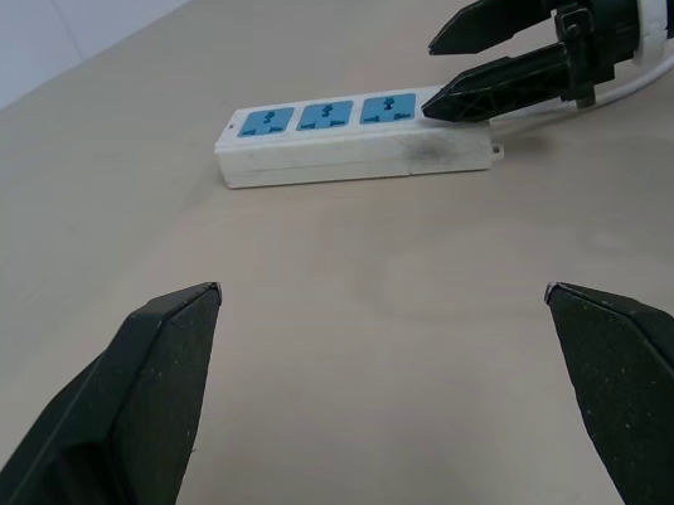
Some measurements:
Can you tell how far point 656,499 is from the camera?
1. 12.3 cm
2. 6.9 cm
2. 6.9 cm
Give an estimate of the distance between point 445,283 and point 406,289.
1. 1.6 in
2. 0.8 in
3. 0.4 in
2. 0.8 in
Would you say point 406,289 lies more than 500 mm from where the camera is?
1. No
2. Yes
1. No
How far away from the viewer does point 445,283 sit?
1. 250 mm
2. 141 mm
1. 250 mm
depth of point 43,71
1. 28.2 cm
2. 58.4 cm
2. 58.4 cm
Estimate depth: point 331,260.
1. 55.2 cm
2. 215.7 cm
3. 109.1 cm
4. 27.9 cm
4. 27.9 cm
